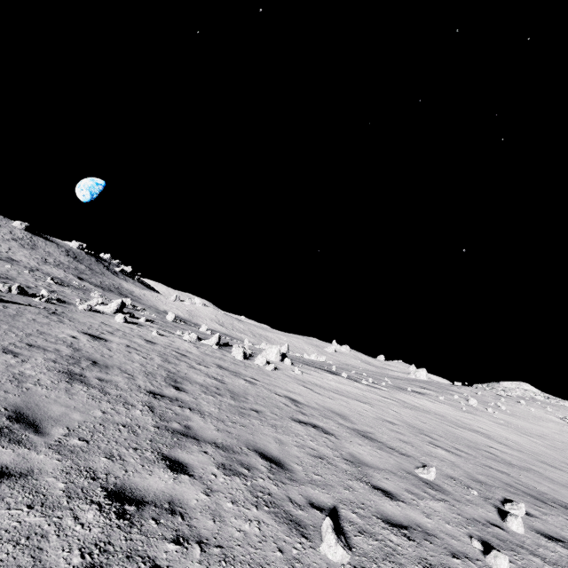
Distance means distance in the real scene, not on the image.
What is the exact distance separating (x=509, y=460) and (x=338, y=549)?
12.7 metres

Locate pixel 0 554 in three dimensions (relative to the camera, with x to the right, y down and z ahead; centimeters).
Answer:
(-234, 223, 234)

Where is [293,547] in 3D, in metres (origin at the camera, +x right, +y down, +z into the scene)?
(0.11, 3.19, 3.44)

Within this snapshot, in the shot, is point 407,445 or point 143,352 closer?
point 407,445

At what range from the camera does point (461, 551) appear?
14.6 feet

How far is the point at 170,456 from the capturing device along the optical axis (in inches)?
181

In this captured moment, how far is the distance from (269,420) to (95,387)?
14.4ft

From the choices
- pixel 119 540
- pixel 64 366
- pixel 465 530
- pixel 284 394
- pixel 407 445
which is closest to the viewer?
pixel 119 540

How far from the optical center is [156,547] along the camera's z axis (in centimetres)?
287

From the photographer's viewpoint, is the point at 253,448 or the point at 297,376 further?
the point at 297,376

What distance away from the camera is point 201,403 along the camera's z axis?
7.60m

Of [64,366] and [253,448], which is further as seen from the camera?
[64,366]

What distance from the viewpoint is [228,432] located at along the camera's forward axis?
6.25 m

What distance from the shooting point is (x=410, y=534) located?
448 cm

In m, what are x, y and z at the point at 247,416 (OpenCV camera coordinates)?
(-0.99, 3.57, 7.63)

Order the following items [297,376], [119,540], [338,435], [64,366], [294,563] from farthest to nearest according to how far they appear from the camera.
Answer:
1. [297,376]
2. [338,435]
3. [64,366]
4. [294,563]
5. [119,540]

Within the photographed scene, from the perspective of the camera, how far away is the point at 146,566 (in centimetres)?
263

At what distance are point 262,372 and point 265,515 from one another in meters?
11.2

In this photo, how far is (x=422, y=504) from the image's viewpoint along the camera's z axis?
5617 mm

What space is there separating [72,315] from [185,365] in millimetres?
8845

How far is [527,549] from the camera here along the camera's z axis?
512 centimetres

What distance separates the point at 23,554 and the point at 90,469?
1.36 metres

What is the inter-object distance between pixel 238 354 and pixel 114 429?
12.3 metres
